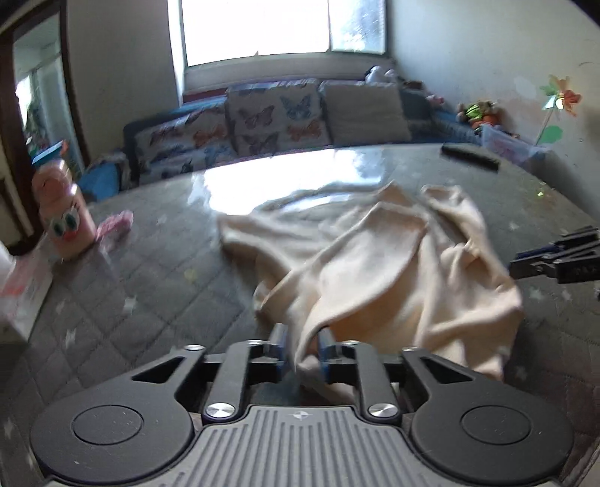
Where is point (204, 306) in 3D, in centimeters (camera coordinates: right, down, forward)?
(-10.0, 4.3, 26.7)

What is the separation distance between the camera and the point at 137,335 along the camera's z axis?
0.777ft

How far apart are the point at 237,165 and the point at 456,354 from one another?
554 mm

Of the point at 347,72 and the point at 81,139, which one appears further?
the point at 347,72

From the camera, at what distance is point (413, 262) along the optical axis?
0.28 metres

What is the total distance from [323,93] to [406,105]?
713 millimetres

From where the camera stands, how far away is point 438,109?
192.2 cm

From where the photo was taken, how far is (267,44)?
204.2 centimetres

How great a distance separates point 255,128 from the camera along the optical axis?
63.68 inches

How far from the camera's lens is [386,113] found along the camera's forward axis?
176.6 cm

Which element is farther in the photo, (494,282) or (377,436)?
(494,282)

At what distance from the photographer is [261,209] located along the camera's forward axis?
41.4cm

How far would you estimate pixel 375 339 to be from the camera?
20.6 centimetres

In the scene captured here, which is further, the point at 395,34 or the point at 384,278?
the point at 395,34

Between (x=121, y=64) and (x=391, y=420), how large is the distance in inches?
87.89

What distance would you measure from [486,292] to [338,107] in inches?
72.57

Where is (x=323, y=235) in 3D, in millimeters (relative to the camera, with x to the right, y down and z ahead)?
(25, -35, 348)

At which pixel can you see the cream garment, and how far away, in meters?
[379,270], 0.271 meters
